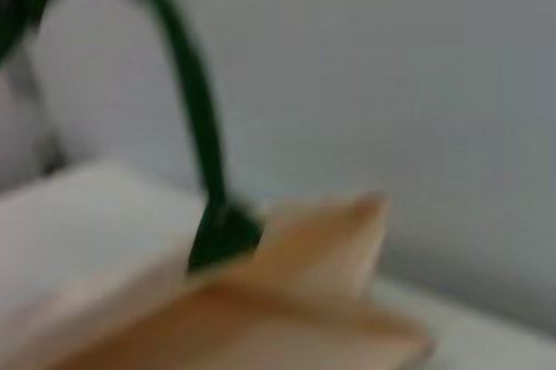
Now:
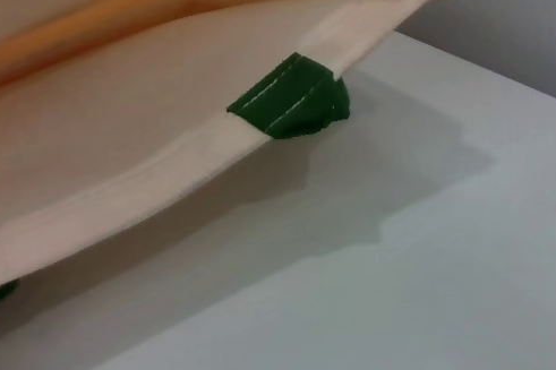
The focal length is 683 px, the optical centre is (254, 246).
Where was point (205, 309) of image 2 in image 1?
out of view
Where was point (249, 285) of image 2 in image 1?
out of view
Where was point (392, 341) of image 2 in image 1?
out of view
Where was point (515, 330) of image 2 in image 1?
out of view
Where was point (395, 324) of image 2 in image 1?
out of view
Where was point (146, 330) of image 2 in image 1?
out of view
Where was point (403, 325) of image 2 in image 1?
out of view
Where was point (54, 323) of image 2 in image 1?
out of view
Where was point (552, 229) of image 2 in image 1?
out of view
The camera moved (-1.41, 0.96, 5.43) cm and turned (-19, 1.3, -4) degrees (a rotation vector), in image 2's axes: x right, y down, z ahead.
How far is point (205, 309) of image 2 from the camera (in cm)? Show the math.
Same point in image 1: out of view, so can't triangulate
Depth by eye ~ 27.0 cm
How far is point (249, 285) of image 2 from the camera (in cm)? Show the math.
Same point in image 1: out of view, so can't triangulate
Depth by eye ~ 27.6 cm
